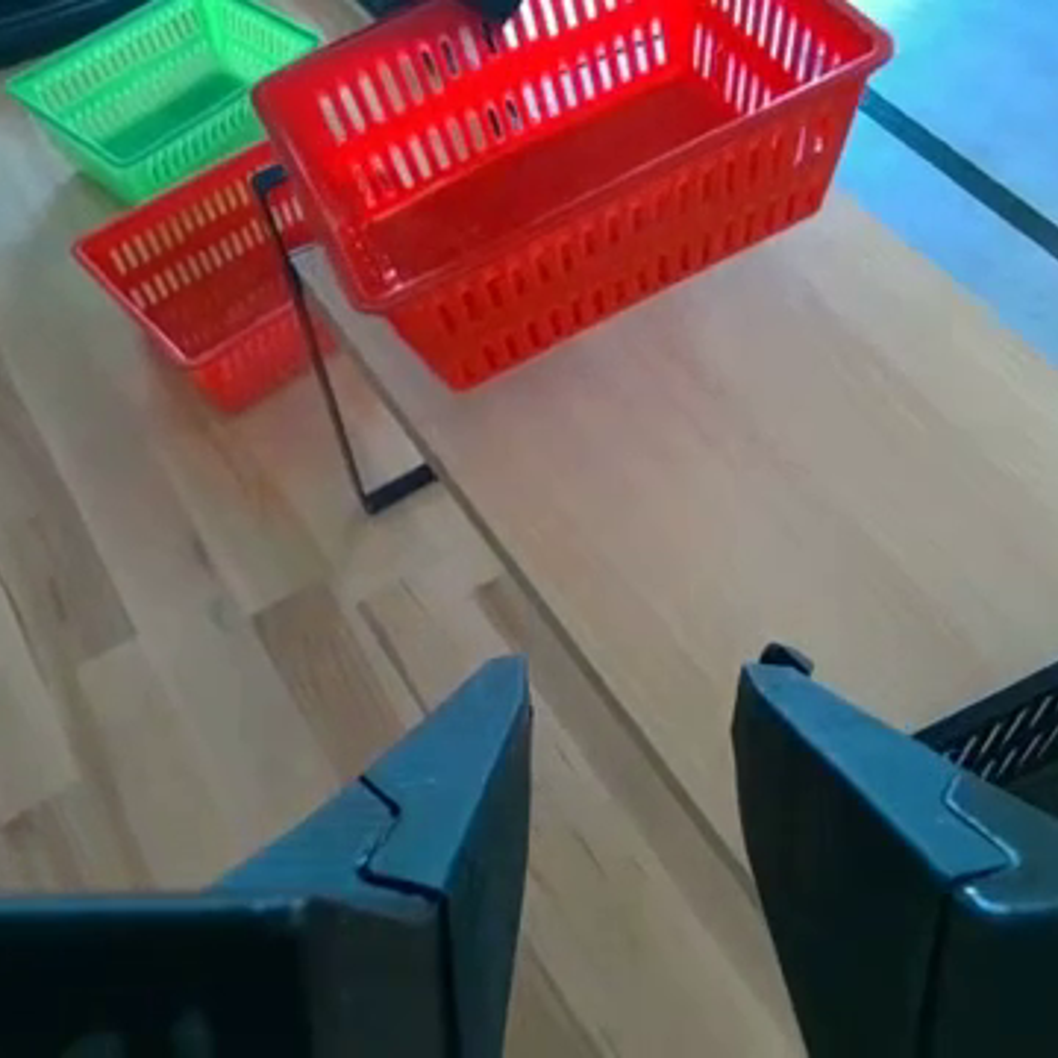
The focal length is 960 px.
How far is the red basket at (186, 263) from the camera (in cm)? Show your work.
Actual span ≈ 12.4 cm
Edges: (168, 195), (272, 392)
Apparent span = √((272 - 168)² + (392 - 195)²) = 223 px
Distance = focal length · actual span / apparent span = 960 · 12.4 / 223 = 53.4 cm
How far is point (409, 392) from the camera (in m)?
0.32
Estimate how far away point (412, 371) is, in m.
0.32
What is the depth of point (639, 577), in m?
0.28
